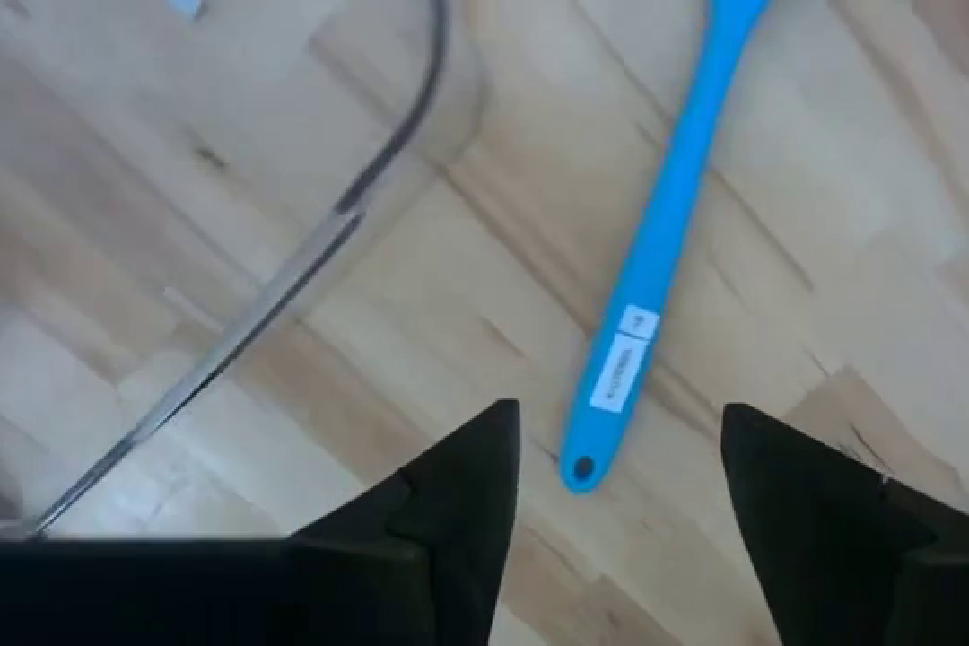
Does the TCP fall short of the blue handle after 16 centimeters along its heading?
nope
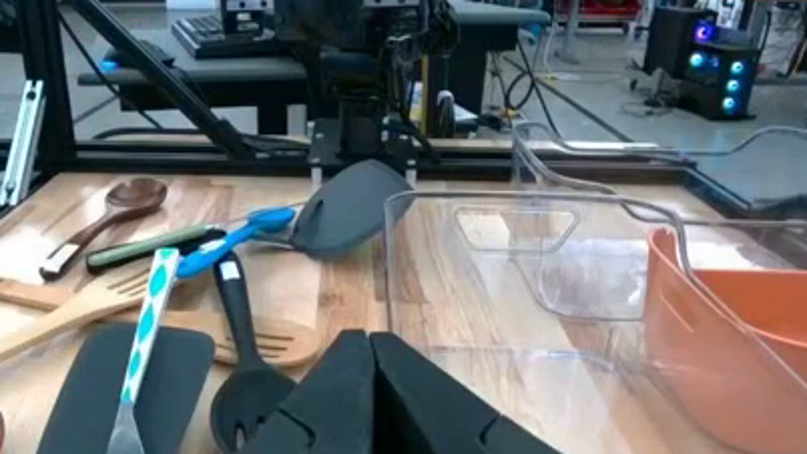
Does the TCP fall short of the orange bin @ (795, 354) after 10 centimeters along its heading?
yep
